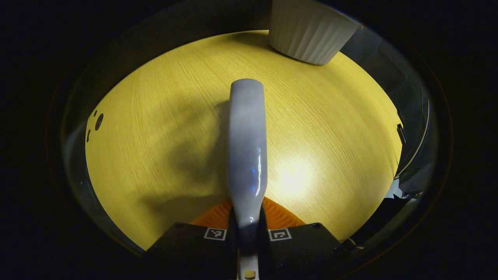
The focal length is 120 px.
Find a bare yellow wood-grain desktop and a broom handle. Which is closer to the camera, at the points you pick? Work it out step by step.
Bare yellow wood-grain desktop: at (163, 128), depth ≈ 15.7 cm
Broom handle: at (247, 147), depth ≈ 10.8 cm
Comparison: 10.8 < 15.7
Closer: broom handle
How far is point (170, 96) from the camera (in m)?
0.170
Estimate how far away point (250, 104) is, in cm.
11.8
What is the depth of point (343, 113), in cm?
18.4
